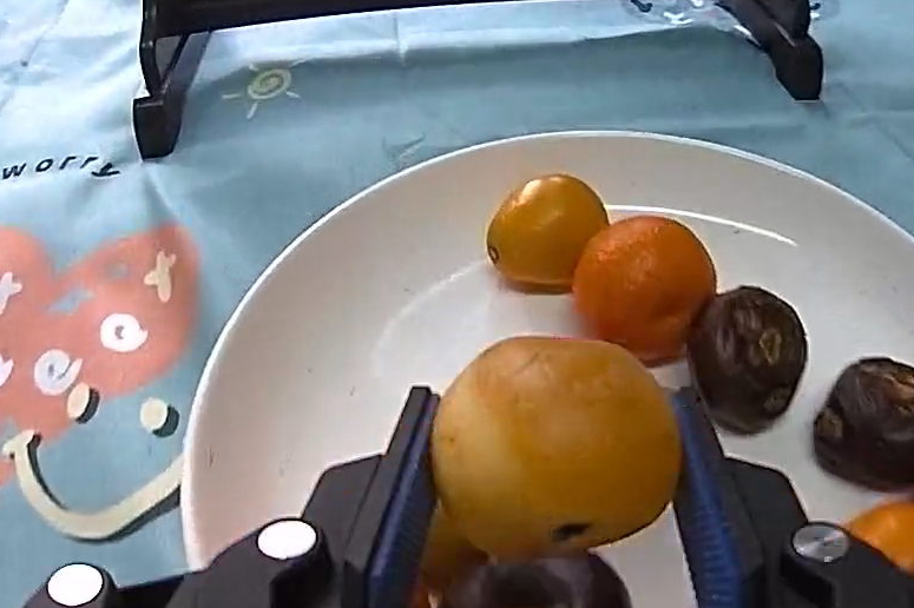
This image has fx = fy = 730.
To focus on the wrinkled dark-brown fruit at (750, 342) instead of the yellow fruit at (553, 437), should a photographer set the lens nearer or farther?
farther
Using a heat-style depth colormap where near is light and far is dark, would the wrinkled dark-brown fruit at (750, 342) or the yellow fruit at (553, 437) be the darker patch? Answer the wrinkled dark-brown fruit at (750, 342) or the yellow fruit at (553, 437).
the wrinkled dark-brown fruit
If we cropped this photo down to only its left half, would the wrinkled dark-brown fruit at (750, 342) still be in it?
no
